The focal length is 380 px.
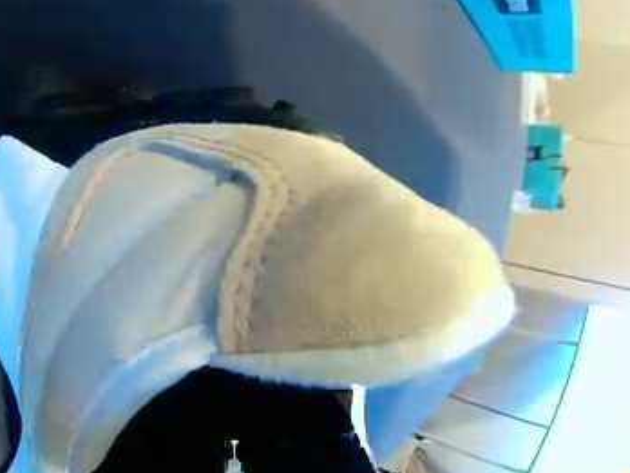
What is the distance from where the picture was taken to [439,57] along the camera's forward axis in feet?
1.052

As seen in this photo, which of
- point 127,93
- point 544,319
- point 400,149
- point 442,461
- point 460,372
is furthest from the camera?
point 544,319

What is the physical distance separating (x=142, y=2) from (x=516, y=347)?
7.129 feet

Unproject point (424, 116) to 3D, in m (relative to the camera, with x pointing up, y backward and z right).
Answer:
(0.099, -0.310, 0.098)

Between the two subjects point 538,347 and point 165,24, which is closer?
point 165,24

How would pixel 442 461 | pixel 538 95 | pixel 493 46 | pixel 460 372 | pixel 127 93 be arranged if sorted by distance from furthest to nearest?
pixel 442 461 > pixel 538 95 > pixel 460 372 > pixel 493 46 > pixel 127 93

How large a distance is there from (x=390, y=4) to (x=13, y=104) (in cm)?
24.8

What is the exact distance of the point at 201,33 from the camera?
0.129 meters

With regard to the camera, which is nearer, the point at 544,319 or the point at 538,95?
the point at 538,95

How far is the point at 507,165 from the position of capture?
70.3 centimetres

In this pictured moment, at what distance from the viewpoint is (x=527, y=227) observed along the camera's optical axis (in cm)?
200.2

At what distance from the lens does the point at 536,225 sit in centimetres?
196.7

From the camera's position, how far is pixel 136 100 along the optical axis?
0.116 meters

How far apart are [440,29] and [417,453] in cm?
196.0

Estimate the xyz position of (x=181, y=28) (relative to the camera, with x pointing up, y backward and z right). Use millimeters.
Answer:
(78, -121, -48)

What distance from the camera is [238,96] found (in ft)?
0.465

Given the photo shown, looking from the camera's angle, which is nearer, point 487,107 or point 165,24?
point 165,24

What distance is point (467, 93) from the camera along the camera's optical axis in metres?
0.408

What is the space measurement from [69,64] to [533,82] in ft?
5.899

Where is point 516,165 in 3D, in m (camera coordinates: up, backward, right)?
(0.149, -0.825, 0.498)

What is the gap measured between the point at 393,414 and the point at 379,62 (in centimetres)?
42.6

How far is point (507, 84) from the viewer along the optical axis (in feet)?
2.043

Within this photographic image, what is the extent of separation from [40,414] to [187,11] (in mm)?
142
